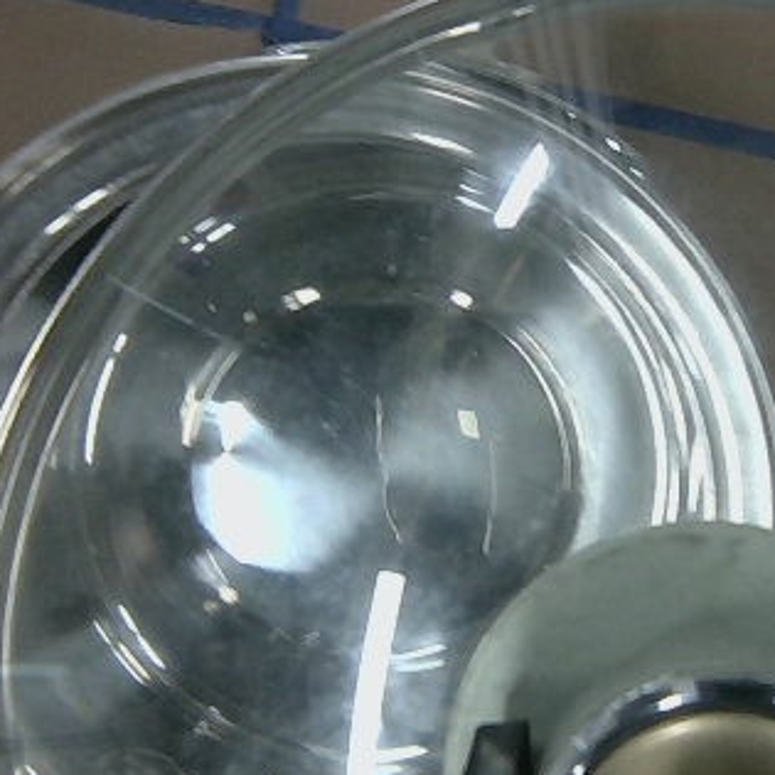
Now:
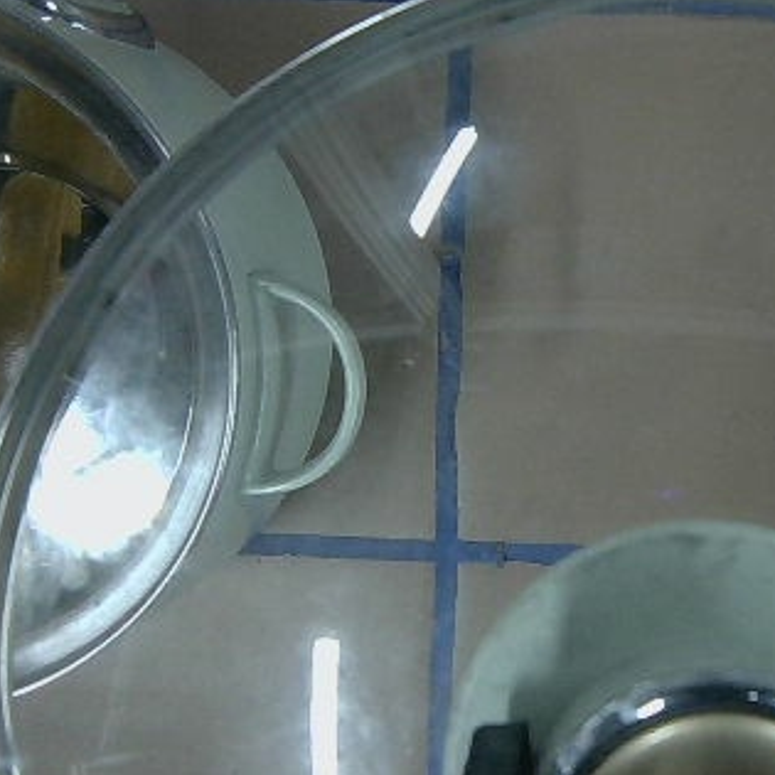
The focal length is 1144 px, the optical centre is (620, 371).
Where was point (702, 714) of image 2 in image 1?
moved
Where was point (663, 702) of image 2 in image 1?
moved
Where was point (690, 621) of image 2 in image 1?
moved
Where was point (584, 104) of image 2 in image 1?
out of view
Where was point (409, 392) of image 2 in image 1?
out of view
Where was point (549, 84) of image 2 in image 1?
out of view
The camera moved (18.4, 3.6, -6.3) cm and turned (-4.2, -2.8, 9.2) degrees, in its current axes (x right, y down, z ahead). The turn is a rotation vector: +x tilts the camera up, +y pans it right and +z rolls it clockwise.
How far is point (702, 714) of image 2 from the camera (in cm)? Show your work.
Match in image 1: it moved, so can't triangulate
Estimated depth: about 13.4 cm
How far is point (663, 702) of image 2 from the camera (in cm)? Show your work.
Match in image 1: it moved, so can't triangulate
Estimated depth: about 13.6 cm
